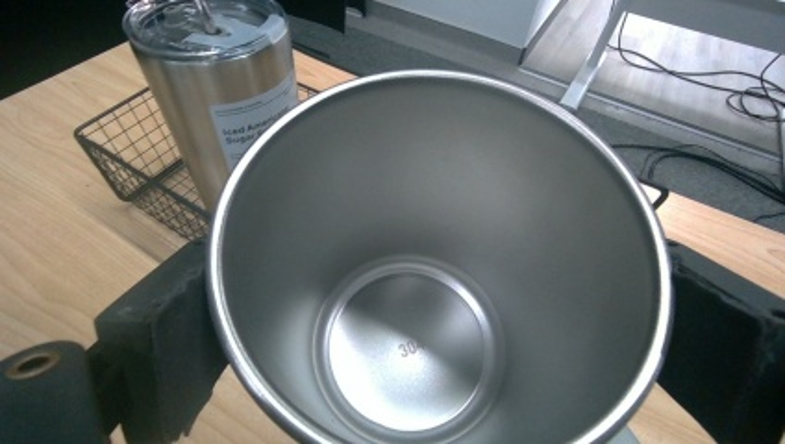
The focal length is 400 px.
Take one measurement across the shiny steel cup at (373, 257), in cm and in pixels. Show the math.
True size ≈ 8.0 cm
Opposite edges: (210, 257), (667, 257)
Apparent size = 667 - 210 = 457 px
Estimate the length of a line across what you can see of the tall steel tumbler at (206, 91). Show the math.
True size ≈ 8.4 cm
Opposite edges: (161, 112), (290, 53)
Apparent size = sqrt((290 - 161)^2 + (112 - 53)^2) = 142 px
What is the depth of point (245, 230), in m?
0.078
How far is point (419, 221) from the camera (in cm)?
11.4
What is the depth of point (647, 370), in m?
0.064
